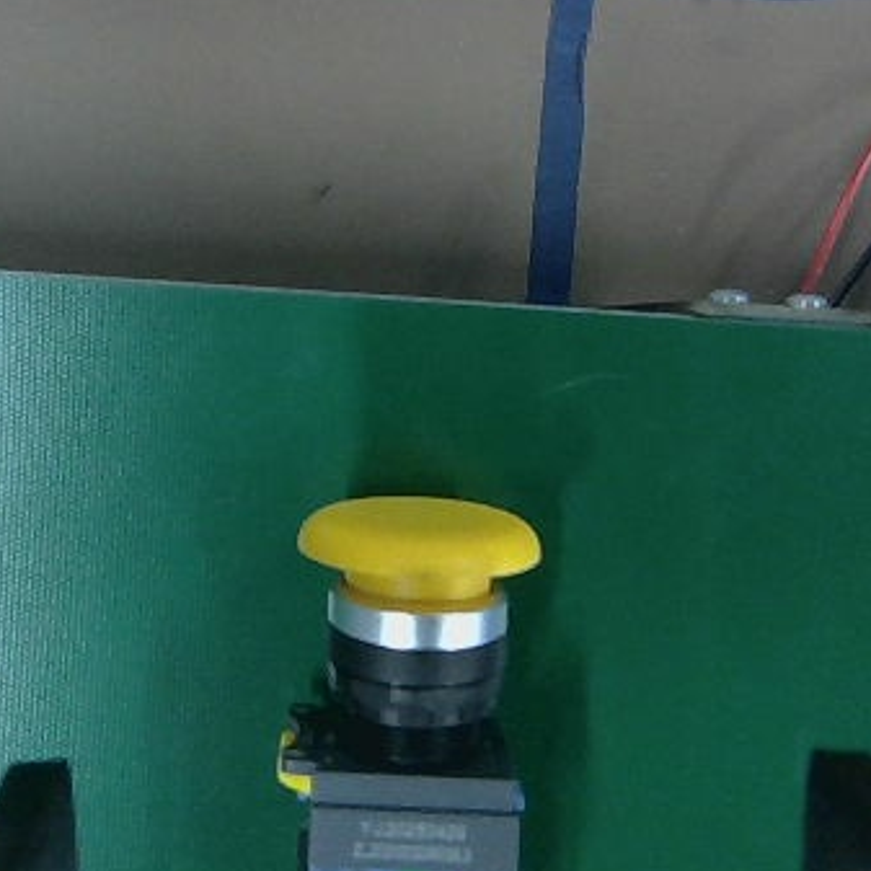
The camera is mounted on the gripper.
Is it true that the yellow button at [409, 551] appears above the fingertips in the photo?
Yes
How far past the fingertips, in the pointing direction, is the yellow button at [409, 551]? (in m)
0.037 meters
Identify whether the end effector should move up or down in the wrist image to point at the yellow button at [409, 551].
Up
